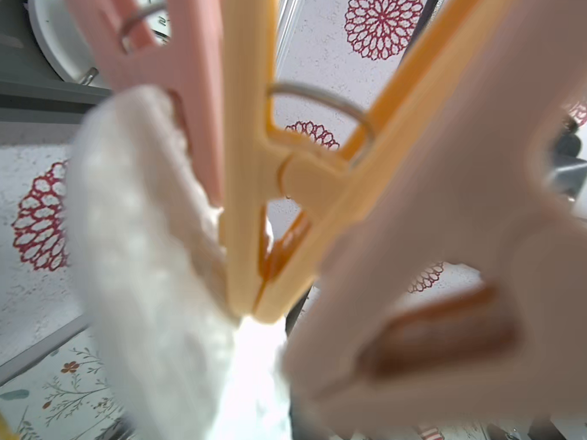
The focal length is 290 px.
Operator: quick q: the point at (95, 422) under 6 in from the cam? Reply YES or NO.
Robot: NO
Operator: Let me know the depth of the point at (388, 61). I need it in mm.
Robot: I'd say 702 mm.
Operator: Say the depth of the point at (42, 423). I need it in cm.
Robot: The camera is 31.7 cm from the point at (42, 423).
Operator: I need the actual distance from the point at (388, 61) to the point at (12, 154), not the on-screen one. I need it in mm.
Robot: About 728 mm.
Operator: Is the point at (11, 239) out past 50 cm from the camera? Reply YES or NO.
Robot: NO
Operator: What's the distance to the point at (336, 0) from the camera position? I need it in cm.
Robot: 69.8 cm or so.
